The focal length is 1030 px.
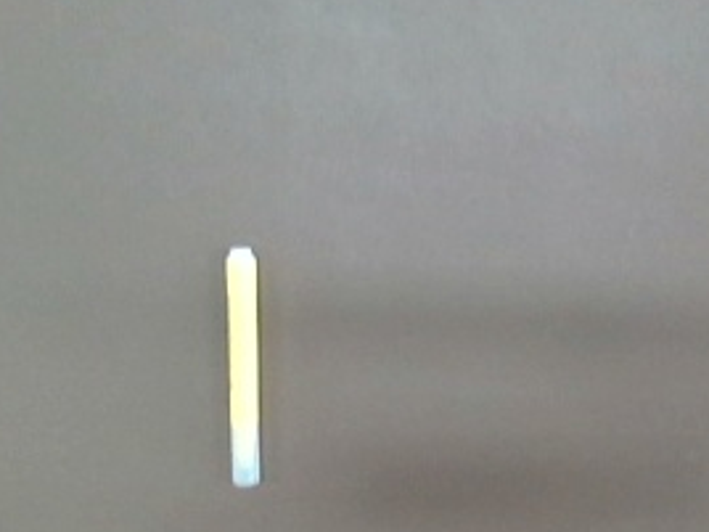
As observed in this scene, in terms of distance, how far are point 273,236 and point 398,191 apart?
73 millimetres

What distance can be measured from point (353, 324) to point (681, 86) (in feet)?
0.726

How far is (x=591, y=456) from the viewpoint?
568mm

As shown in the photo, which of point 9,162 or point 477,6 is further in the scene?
point 9,162

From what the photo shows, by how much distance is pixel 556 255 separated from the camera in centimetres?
55.9

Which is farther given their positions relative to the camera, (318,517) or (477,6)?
(318,517)

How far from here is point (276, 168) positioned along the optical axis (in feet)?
1.883

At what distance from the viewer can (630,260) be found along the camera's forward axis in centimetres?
55.5

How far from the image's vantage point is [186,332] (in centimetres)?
58.9

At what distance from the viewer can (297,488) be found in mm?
590

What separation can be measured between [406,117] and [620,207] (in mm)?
126

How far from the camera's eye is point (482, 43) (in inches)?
21.79

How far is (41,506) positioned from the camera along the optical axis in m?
0.610

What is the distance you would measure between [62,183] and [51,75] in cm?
5.8

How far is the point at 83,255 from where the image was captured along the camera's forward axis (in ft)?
1.941

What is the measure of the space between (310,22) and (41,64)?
0.147 m

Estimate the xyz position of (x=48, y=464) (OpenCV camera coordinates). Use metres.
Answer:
(-0.173, 0.115, 0.606)

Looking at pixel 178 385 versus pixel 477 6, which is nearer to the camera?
pixel 477 6

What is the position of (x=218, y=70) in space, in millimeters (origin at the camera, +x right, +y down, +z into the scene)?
(-71, -104, 573)

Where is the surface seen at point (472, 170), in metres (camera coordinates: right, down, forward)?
(0.065, -0.051, 0.561)

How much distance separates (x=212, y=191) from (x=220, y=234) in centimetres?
2.3
